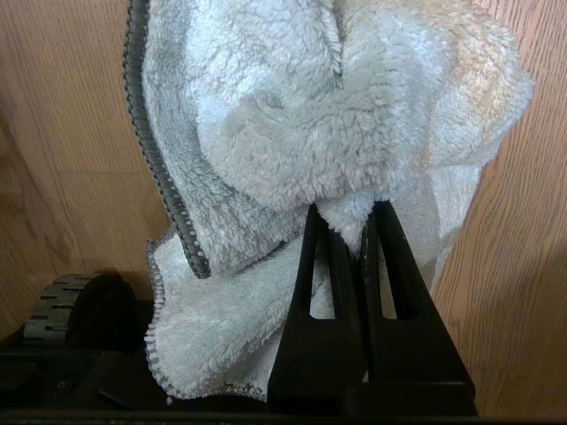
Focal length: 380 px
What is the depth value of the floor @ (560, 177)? 41.3 cm
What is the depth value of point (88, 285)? 48.1 cm
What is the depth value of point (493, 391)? 55.0 cm
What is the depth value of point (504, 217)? 43.8 cm
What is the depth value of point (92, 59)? 42.8 cm
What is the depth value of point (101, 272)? 55.4 cm
